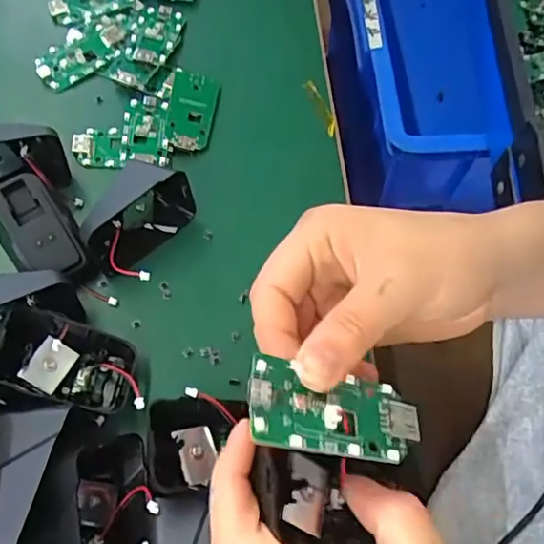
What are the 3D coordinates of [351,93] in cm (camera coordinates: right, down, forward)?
(9.1, -20.6, 67.2)

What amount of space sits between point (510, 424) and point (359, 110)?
15.83 inches

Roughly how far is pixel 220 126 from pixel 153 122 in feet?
0.151

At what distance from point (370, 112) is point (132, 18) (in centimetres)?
29.5

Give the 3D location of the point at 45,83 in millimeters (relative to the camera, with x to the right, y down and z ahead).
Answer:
(-159, -132, 396)

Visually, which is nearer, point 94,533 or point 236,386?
point 94,533

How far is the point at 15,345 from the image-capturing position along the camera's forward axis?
0.295 meters

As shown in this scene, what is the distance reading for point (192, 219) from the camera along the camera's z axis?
14.21 inches

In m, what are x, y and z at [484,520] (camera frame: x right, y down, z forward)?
(0.127, 0.149, 0.358)

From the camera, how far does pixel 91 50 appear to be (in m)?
0.407

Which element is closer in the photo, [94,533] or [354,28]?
[94,533]

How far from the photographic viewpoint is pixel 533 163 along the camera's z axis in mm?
451

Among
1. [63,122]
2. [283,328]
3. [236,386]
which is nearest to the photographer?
[283,328]

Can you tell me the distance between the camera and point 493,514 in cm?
35.8

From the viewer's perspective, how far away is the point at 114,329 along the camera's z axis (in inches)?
12.99

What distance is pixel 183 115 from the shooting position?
0.388 metres

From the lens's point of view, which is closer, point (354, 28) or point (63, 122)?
point (63, 122)

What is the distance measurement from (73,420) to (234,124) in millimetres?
224

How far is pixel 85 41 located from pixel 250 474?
1.109 ft

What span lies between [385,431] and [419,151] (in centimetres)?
38.2

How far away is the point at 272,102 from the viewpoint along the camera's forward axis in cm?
41.1

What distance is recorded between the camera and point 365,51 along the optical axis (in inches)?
24.27

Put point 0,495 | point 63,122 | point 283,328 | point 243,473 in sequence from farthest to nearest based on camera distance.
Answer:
point 63,122
point 0,495
point 283,328
point 243,473
